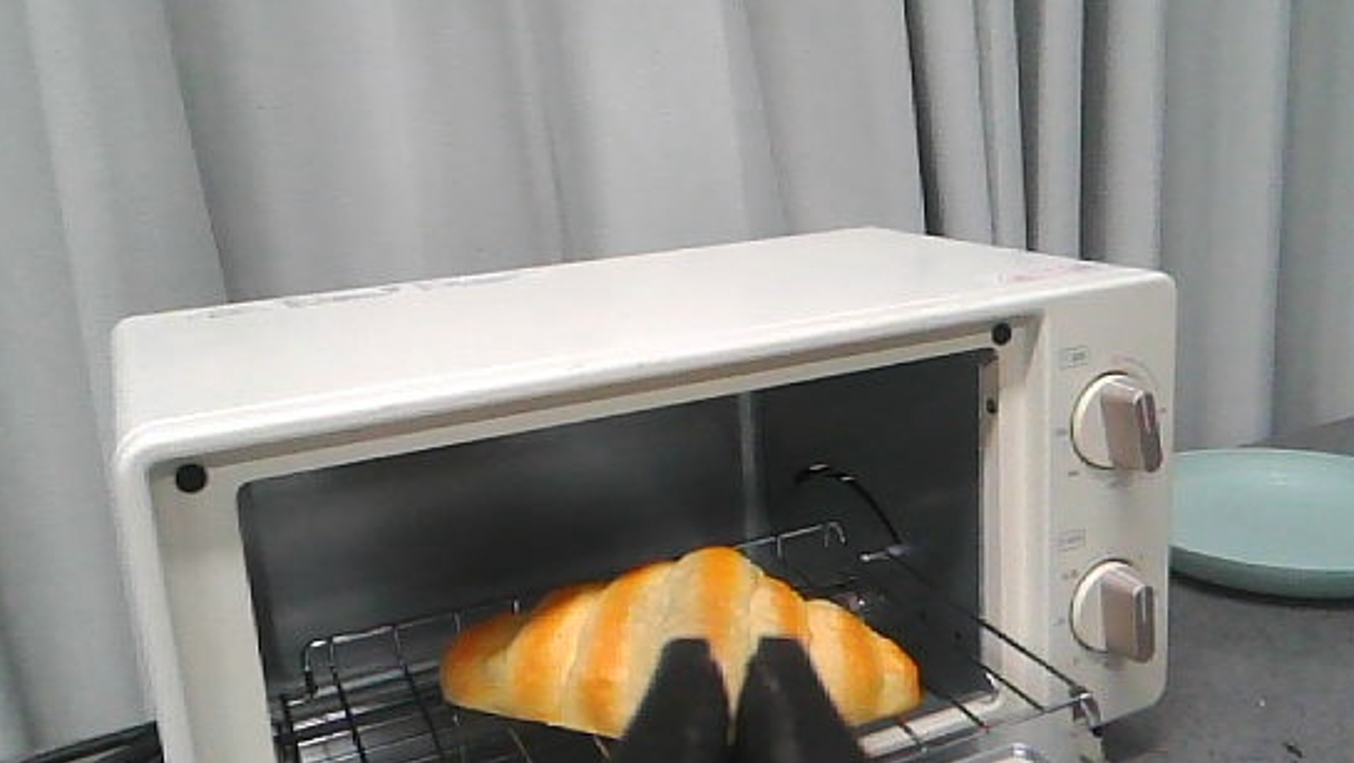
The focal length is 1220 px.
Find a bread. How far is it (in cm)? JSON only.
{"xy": [572, 662], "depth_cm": 40.7}
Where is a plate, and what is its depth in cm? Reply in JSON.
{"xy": [1268, 520], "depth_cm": 73.0}
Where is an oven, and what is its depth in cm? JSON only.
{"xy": [920, 426], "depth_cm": 49.5}
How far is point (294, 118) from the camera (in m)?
0.603
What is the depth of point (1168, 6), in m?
0.829
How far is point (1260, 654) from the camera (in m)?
0.587
